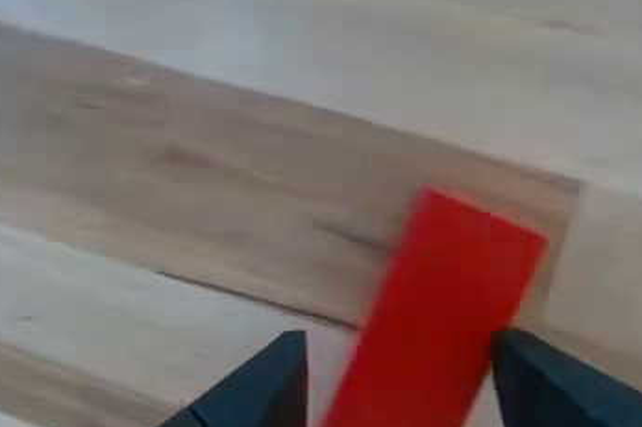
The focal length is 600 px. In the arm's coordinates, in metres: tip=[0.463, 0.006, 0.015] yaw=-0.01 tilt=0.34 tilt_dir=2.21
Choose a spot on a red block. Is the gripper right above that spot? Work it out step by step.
Red block: pixel (467, 256)
Spot straight below the gripper: (411, 347)
Error right in the picture ≈ 0.010 m
Error up in the picture ≈ 0.017 m
Picture right, in the arm's axes = (cos(yaw), sin(yaw)) = (cos(-0.01), sin(-0.01)) = (1.000, -0.010)
Picture up, in the arm's axes = (-sin(yaw), cos(yaw)) = (0.010, 1.000)
Move = error right × picture right + error up × picture up = 0.010 × (1.000, -0.010) + 0.017 × (0.010, 1.000) = (0.010, 0.017) m
Goal = tip + move = (0.463, 0.006) + (0.010, 0.017) = (0.473, 0.023) m
Length of the move = √(0.010² + 0.017²) = 0.01972 m
Lined up (within 0.02 m)? 0.01972 < 0.02, so yes
